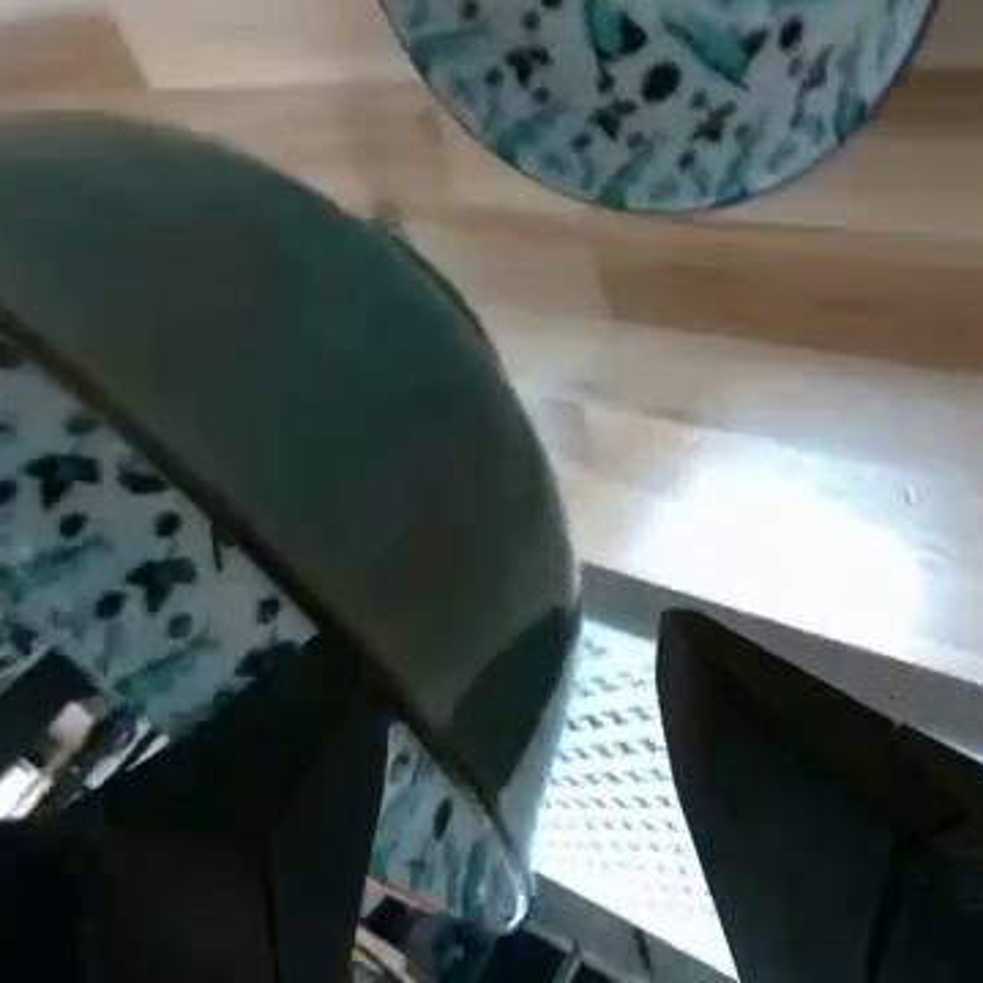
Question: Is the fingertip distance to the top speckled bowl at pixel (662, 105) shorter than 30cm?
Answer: yes

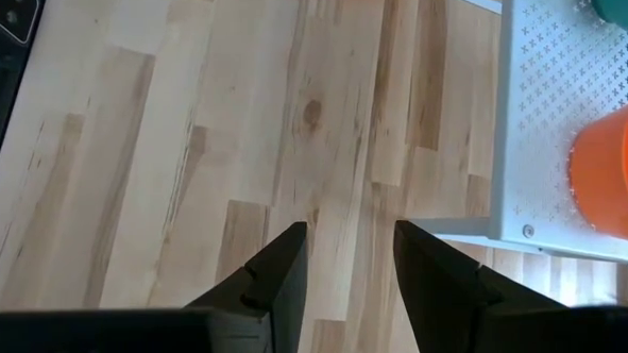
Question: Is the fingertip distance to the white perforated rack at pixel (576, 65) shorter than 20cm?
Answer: no

